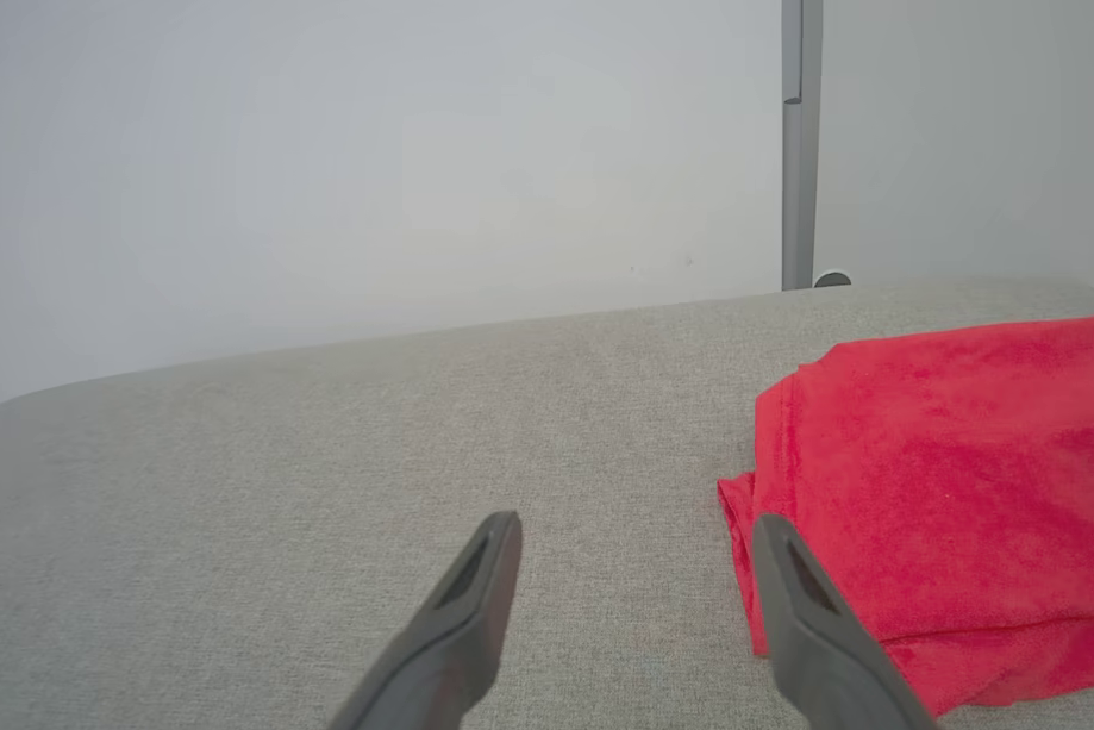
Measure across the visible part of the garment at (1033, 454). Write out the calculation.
Actual size ~ 14.8 cm
Edge pixels: (1011, 324), (1074, 689)
Size in pixels = sqrt((1074 - 1011)**2 + (689 - 324)**2) = 370 px
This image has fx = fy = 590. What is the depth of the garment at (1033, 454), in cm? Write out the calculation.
Depth = focal length * actual size / size in pixels = 590 * 14.8 / 370 = 23.6 cm
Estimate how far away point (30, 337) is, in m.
0.725
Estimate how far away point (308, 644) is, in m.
0.258
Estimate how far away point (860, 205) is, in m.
0.665
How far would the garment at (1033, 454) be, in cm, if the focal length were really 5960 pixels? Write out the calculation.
Depth = focal length * actual size / size in pixels = 5960 * 14.8 / 370 = 238.4 cm
